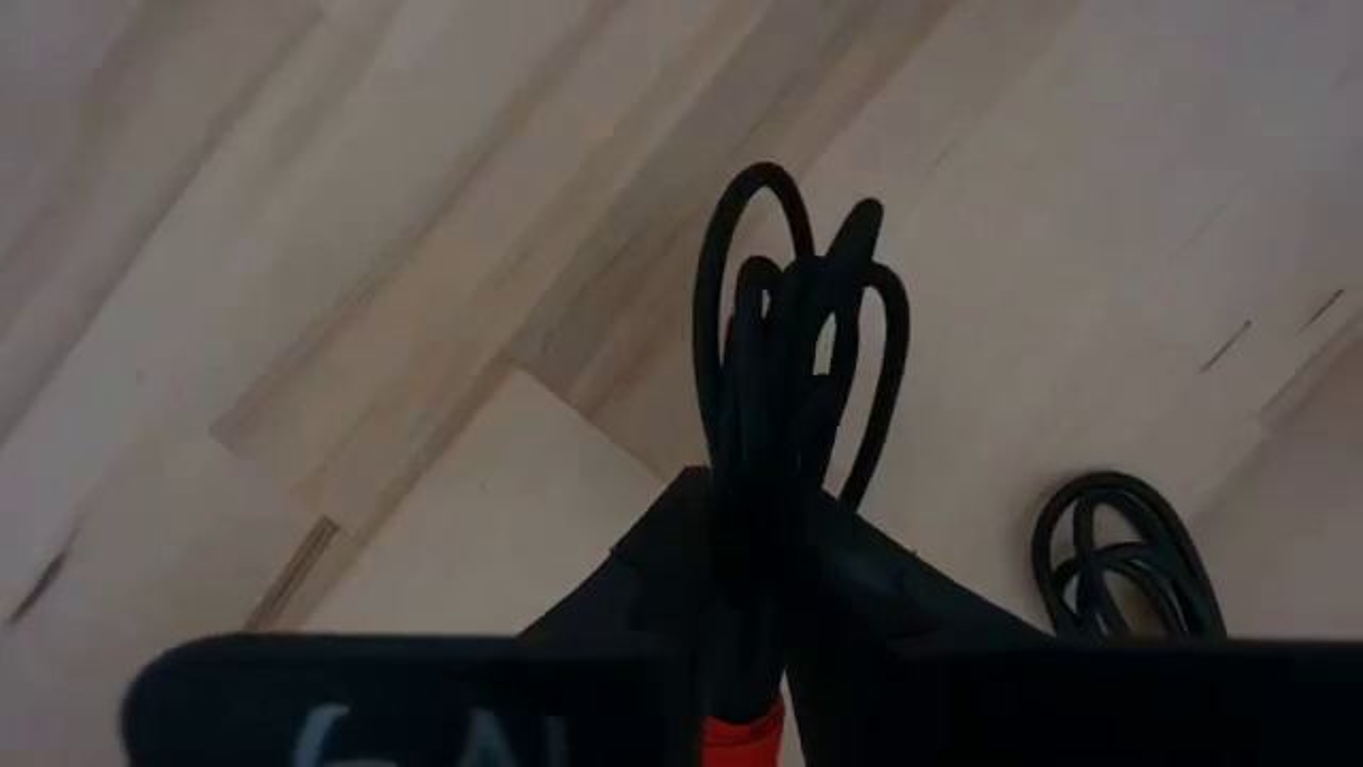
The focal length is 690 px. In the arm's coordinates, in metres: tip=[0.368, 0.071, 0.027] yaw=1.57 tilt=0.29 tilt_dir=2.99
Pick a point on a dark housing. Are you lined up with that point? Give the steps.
Dark housing: pixel (427, 714)
Spot straight below the gripper: (727, 469)
Offset right in the image ≈ -0.026 m
Offset up in the image ≈ 0.007 m, ignoring height (the point only appears below the landing spot because of the viewpoint)
Image right, in the arm's axes = (cos(yaw), sin(yaw)) = (cos(1.57), sin(1.57)) = (0.001, 1.000)
Image up, in the arm's axes = (-sin(yaw), cos(yaw)) = (-1.000, 0.001)
Move = offset right × image right + offset up × image up = -0.026 × (0.001, 1.000) + 0.007 × (-1.000, 0.001) = (-0.007, -0.026) m
New position = tip + move = (0.368, 0.071) + (-0.007, -0.026) = (0.361, 0.045) m
Length of the move = √((-0.007)² + (-0.026)²) = 0.027 m
Lined up (within 0.02 m)? 0.027 ≥ 0.02, so no
